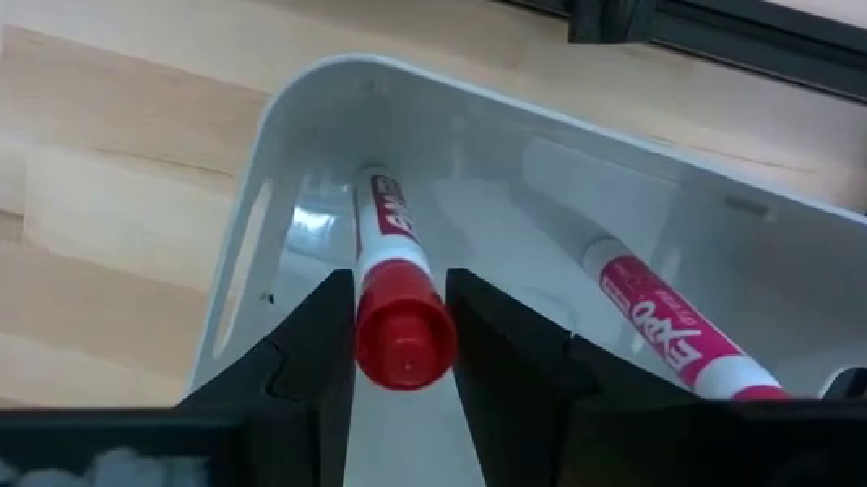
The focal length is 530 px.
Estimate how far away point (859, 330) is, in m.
0.16
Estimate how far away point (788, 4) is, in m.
0.19
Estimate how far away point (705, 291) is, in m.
0.21
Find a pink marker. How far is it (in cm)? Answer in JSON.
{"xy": [723, 374], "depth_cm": 12.4}
